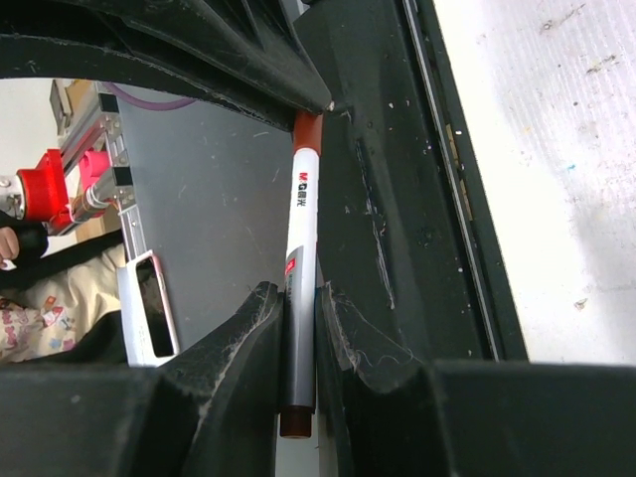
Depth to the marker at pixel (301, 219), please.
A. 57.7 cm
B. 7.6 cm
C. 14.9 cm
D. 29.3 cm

C.

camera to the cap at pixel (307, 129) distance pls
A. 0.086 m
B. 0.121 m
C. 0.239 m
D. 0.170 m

D.

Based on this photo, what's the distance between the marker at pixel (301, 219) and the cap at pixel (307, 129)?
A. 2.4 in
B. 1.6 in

B.

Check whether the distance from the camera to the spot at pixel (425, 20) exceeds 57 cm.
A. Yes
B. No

B.

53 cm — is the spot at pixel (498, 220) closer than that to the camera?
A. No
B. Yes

B.

